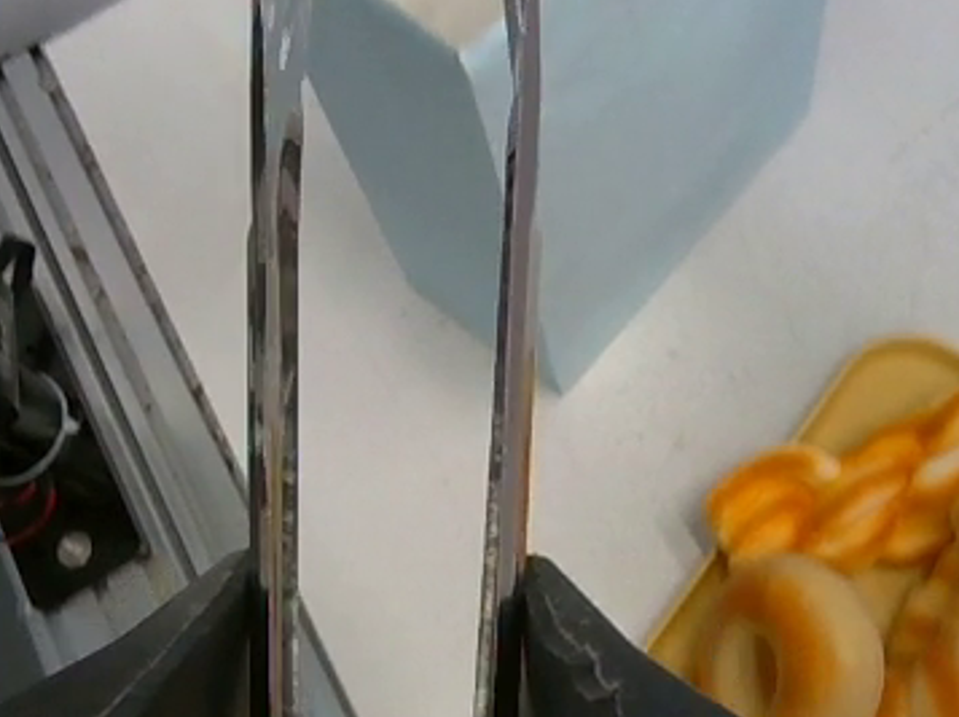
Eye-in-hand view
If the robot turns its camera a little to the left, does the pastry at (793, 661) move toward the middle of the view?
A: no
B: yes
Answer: A
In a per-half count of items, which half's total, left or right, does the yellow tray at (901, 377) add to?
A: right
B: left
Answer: A
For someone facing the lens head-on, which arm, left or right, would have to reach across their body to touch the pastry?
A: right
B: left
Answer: A
